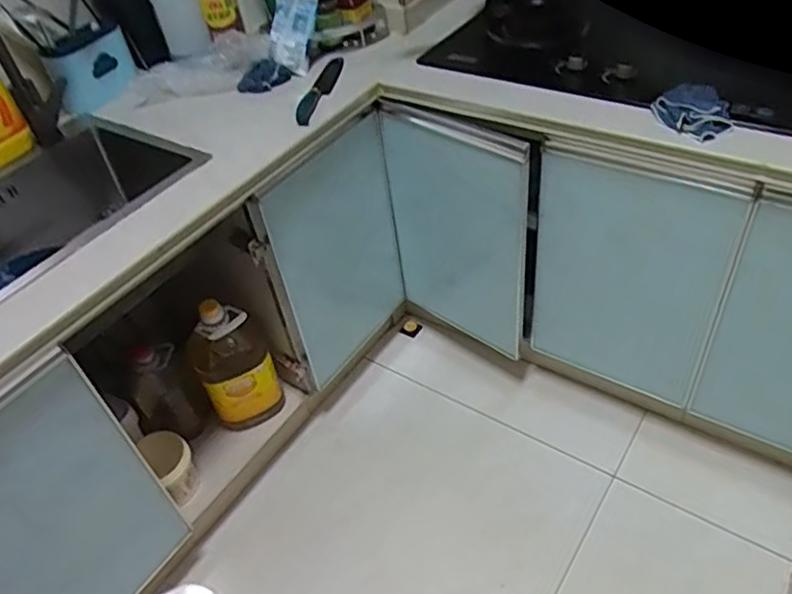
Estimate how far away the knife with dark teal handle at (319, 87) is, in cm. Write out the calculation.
Edges: (343, 58), (296, 123)
True size ≈ 15.3 cm
Size in pixels = sqrt((343 - 296)^2 + (123 - 58)^2) = 80 px
Focal length ≈ 640 px
Depth = focal length * true size / size in pixels = 640 * 15.3 / 80 = 122.4 cm
